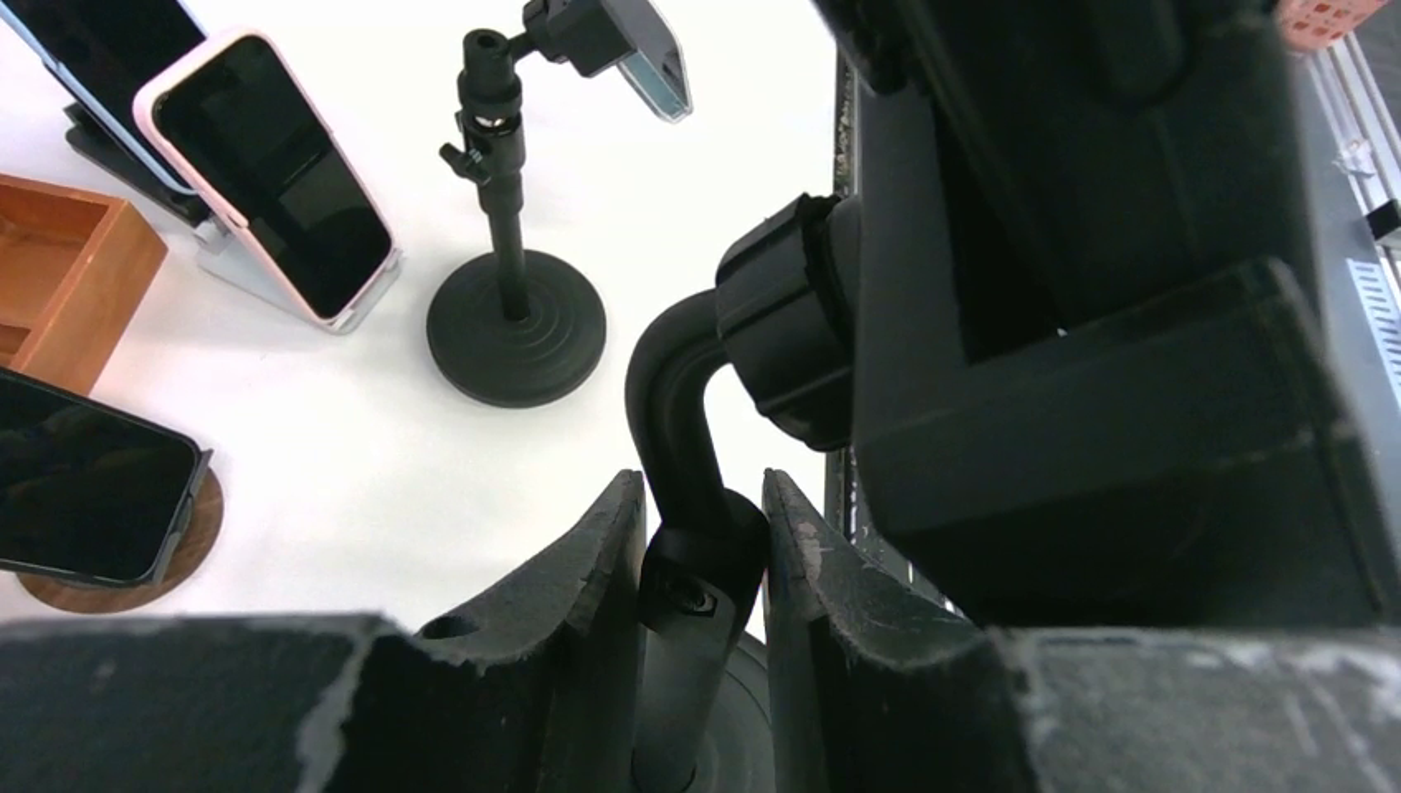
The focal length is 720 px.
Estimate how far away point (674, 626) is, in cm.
12.3
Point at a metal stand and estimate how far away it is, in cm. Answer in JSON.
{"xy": [517, 322], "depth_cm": 45.1}
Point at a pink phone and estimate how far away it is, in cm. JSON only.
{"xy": [225, 114], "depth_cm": 33.1}
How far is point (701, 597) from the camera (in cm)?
12.0
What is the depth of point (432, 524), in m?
0.406
